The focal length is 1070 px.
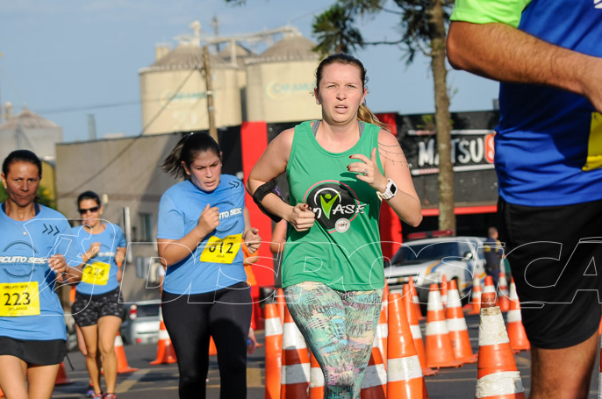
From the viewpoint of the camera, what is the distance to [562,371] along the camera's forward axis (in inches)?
124

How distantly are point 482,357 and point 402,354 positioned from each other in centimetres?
77

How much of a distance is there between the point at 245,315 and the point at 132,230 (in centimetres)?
4367

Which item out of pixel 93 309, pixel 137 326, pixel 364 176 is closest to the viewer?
pixel 364 176

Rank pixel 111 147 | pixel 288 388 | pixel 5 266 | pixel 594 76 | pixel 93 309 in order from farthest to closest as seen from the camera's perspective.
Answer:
pixel 111 147
pixel 93 309
pixel 288 388
pixel 5 266
pixel 594 76

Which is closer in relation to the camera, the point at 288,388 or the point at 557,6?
the point at 557,6

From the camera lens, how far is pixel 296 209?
4819 mm

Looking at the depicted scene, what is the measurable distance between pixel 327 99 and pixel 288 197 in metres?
1.02

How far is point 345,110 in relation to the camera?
16.3 ft

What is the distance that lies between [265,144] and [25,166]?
31.6 meters

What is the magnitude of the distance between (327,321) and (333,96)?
104 cm

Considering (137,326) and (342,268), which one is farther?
(137,326)

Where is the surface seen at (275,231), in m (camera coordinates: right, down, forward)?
(-0.13, 0.16, 5.54)

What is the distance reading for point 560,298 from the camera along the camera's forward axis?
3100 mm

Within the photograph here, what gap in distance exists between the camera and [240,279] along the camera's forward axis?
21.7 feet

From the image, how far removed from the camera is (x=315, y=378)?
7.71 m

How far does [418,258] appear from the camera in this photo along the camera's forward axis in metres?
24.9

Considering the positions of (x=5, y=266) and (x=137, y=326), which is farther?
(x=137, y=326)

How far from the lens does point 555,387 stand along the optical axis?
10.3 ft

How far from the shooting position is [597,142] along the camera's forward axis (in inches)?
116

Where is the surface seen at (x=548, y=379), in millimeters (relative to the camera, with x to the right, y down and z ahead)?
(740, 539, 3164)

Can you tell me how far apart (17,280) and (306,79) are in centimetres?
6359

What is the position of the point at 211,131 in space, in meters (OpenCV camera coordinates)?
(-2.74, -2.07, 33.17)
